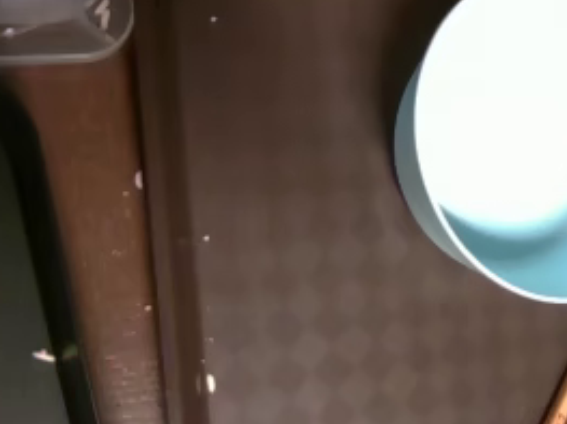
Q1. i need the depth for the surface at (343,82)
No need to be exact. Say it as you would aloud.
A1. Two hundred seventy-one millimetres

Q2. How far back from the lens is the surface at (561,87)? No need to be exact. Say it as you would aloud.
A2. Two hundred eighty-three millimetres

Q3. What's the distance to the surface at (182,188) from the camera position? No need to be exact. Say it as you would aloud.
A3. Two hundred fifty-two millimetres

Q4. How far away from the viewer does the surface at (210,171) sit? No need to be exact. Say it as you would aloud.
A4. Two hundred fifty-five millimetres

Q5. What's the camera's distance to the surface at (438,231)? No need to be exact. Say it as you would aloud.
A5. Two hundred fifty-four millimetres

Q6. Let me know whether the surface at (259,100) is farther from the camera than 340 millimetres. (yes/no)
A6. No

